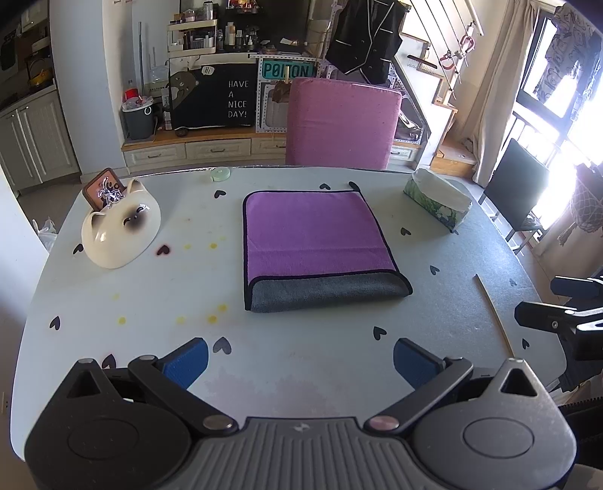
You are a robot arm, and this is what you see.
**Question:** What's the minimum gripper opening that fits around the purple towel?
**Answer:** 29.3 centimetres

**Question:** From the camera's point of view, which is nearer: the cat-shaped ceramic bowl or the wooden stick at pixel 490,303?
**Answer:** the cat-shaped ceramic bowl

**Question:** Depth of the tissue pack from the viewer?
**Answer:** 63.3 centimetres

